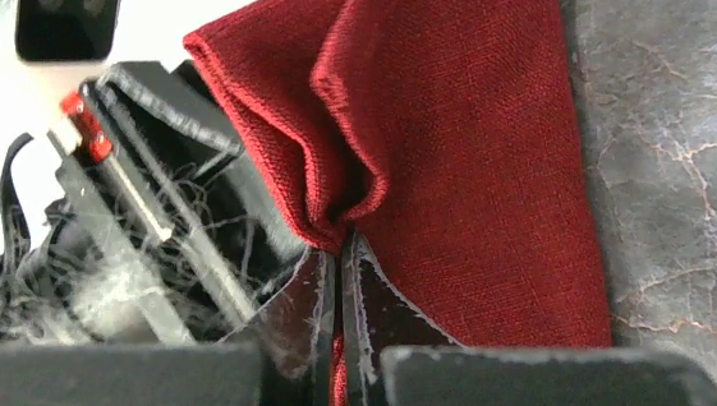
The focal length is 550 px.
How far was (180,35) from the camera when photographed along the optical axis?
2.094 ft

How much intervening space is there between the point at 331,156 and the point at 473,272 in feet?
0.169

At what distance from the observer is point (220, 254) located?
0.496 ft

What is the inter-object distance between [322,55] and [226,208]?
6.7 centimetres

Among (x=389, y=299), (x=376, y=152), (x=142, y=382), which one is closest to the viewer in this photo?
(x=142, y=382)

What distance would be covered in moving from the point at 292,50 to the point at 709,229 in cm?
9.8

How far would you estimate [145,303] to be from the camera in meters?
0.152

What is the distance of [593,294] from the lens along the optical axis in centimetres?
14.6

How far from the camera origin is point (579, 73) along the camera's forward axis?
0.481 ft

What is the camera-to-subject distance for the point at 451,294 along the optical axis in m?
0.146

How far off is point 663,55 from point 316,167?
83 mm

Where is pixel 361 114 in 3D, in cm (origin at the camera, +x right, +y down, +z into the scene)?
(0.1, -1.9, 12.0)

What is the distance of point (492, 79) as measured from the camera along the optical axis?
0.141m

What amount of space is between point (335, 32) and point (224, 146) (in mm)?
55

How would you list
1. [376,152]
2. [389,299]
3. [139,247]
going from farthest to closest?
1. [139,247]
2. [376,152]
3. [389,299]

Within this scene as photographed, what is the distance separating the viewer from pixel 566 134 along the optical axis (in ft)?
0.474

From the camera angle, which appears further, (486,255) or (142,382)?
(486,255)

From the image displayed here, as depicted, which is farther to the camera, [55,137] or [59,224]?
[59,224]

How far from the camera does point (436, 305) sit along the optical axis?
14.5cm

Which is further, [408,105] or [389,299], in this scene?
[408,105]

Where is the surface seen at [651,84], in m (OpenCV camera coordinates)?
(0.068, -0.028, 0.128)

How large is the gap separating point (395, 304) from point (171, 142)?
0.303 feet

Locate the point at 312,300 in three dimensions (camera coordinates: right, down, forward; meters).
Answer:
(-0.008, 0.017, 0.098)
